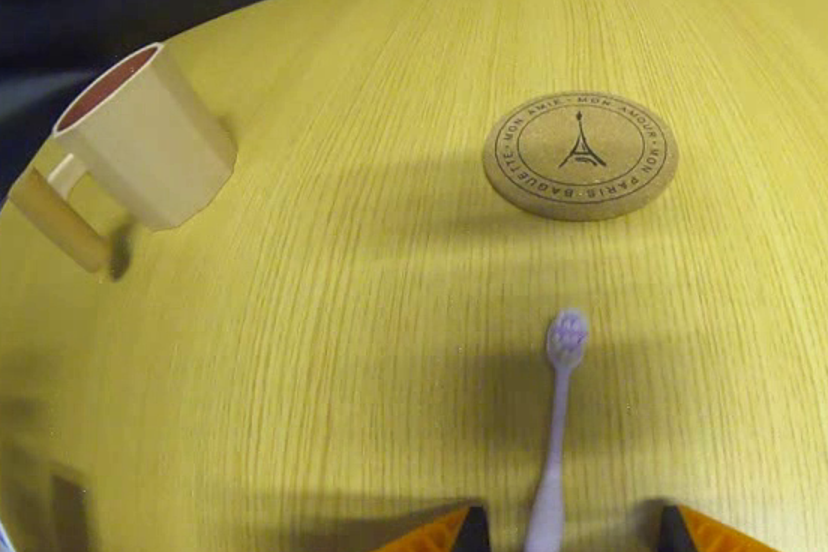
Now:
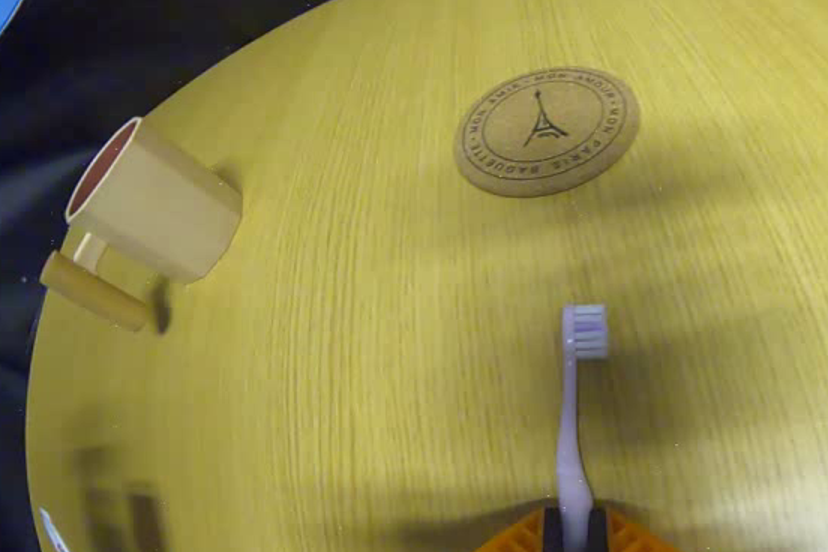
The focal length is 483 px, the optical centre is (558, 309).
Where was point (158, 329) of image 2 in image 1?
[113, 273]
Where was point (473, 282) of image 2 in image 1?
[485, 295]
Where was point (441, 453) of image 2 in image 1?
[425, 469]
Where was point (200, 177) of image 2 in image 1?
[202, 122]
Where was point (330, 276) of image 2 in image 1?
[324, 258]
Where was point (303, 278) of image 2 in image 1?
[292, 254]
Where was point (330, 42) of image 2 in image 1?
[364, 13]
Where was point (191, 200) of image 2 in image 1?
[187, 143]
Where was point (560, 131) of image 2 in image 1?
[598, 159]
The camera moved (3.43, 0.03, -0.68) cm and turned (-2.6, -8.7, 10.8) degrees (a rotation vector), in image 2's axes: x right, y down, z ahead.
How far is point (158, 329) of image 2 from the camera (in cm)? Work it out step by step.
Same point in image 1: (113, 273)
Lens distortion: too large to triangulate
Estimated depth ≈ 25.1 cm
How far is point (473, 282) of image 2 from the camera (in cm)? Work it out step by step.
Same point in image 1: (485, 295)
Lens distortion: small
With the camera's turn undone = (485, 295) rotated by (2.6, 8.7, -10.8) degrees = (555, 280)
Shift in x = 555 − 473 = 82 px
Pixels from centre = 555 − 558 = -3 px
Depth = (focal length × move right − pixels from centre × move ahead) / shift = (483 × 3.43 − (-3) × (-0.68)) / 82 = (1656.69 − 2.04) / 82 = 1654.65 / 82 = 20.2 cm
